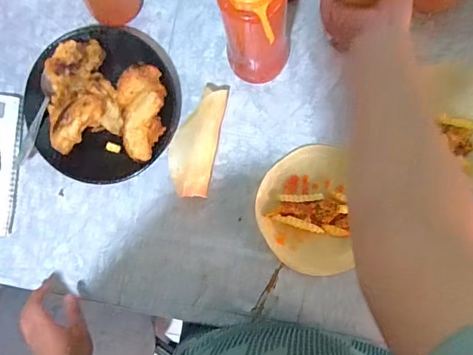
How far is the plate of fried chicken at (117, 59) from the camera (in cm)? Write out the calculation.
Endpoints: (99, 24), (99, 185)
Physical size ≈ 22.7 cm
Apparent size = 185 - 24 = 161 px
Focal length ≈ 410 px
Distance from the camera = focal length × physical size / apparent size = 410 × 22.7 / 161 = 57.8 cm
